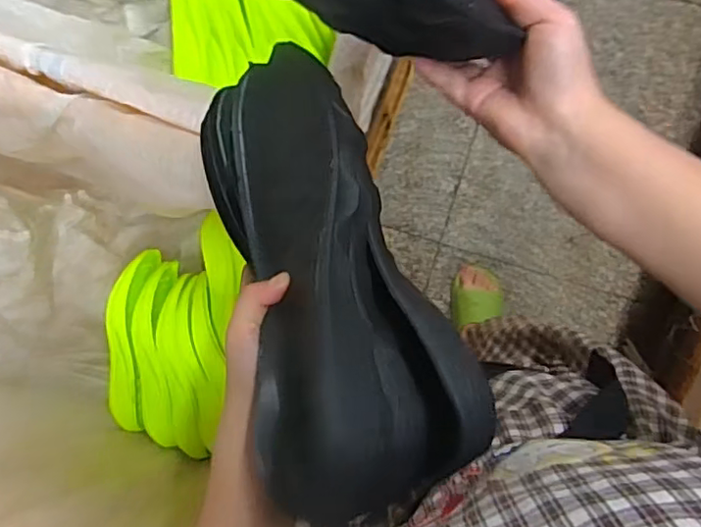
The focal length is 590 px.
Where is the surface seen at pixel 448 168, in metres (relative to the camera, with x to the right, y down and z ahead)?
(0.211, -0.205, 1.307)

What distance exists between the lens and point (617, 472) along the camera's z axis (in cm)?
24.6

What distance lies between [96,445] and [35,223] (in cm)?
32.9

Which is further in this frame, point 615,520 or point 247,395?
point 247,395

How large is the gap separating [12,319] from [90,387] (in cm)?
16.5

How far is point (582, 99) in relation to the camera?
35.2 cm

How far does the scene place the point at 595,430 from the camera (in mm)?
394

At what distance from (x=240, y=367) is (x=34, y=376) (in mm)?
685

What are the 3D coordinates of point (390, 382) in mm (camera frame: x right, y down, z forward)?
(23, 68, 336)

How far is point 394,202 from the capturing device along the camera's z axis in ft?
4.297

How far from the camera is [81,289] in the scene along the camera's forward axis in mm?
926

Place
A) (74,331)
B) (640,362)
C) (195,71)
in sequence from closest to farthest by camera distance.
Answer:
1. (195,71)
2. (74,331)
3. (640,362)

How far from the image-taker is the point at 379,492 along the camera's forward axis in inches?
12.08

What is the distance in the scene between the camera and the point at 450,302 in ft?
4.262

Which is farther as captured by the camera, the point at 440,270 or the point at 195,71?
the point at 440,270

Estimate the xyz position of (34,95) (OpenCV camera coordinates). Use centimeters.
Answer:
(-29.0, -15.3, 54.3)

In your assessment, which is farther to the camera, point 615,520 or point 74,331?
point 74,331

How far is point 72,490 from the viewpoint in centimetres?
69.5

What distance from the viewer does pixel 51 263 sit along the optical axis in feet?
2.900

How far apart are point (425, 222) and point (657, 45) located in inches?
23.46

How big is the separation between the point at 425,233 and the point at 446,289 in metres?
0.134

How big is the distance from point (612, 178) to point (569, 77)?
0.063m

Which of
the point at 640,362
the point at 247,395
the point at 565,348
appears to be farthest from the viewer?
the point at 640,362
